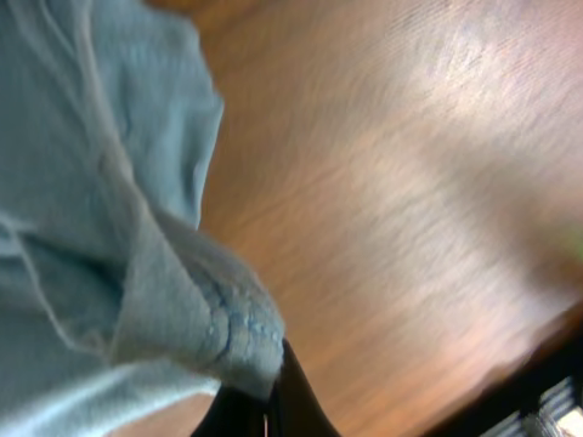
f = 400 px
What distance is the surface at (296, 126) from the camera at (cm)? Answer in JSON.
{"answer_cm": 15.2}
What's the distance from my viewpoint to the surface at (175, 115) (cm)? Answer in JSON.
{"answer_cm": 13.2}
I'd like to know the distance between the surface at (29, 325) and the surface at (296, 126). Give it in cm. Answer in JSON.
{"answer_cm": 12.7}
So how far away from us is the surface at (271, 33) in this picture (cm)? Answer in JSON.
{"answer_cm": 13.4}
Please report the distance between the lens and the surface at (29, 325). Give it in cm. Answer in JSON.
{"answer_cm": 14.4}
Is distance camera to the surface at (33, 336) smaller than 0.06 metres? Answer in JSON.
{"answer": false}
